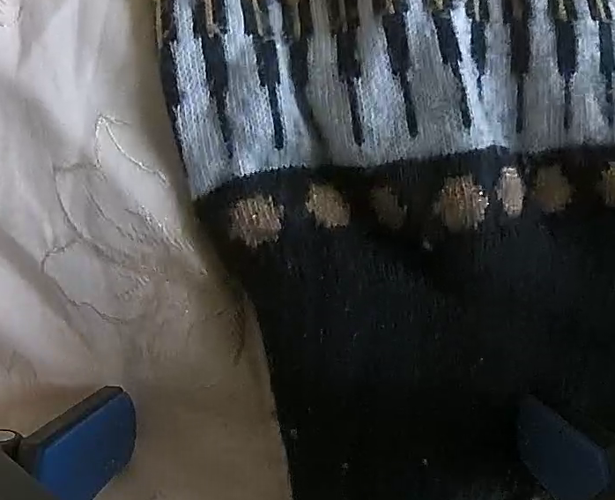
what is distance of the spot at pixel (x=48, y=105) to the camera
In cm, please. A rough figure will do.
Estimated at 13 centimeters.
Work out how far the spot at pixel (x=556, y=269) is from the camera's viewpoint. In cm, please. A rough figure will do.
It's about 14 centimeters away.
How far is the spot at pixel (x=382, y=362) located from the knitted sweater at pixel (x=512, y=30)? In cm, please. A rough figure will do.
Roughly 8 centimeters.
